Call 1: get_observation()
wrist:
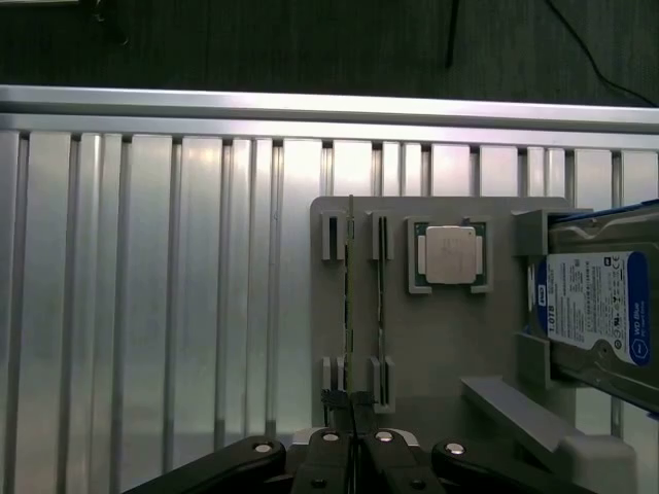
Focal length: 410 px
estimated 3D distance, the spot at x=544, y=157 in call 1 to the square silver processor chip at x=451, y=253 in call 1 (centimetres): 12
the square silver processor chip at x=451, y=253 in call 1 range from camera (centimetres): 30
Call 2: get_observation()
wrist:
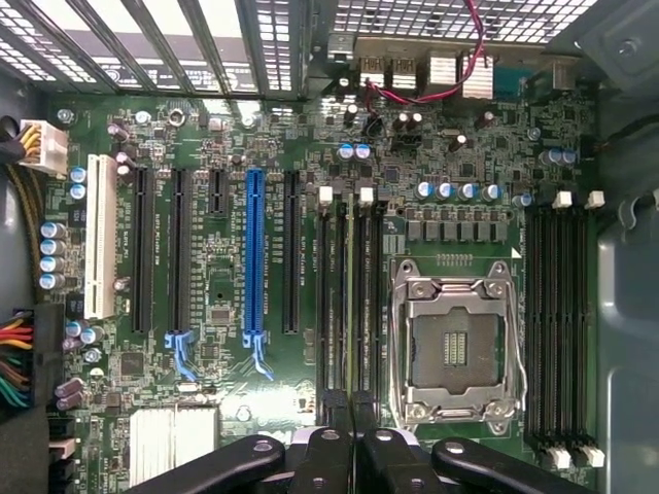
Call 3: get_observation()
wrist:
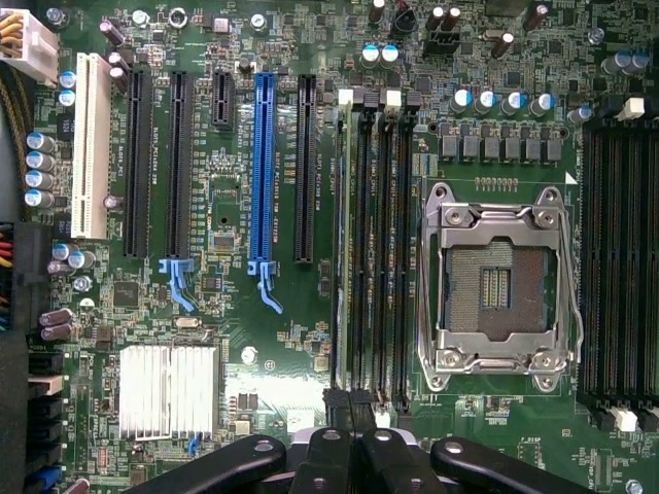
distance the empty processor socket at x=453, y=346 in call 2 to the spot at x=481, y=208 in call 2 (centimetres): 8
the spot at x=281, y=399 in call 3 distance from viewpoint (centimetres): 20
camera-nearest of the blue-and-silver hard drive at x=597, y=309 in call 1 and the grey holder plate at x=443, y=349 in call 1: blue-and-silver hard drive
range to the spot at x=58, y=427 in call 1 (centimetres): 31
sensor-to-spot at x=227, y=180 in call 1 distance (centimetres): 32
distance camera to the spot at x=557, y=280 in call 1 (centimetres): 27
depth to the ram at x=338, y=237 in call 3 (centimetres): 20
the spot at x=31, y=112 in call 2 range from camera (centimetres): 22
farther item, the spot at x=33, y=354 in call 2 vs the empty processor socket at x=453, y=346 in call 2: empty processor socket at x=453, y=346 in call 2
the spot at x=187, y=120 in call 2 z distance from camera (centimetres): 23
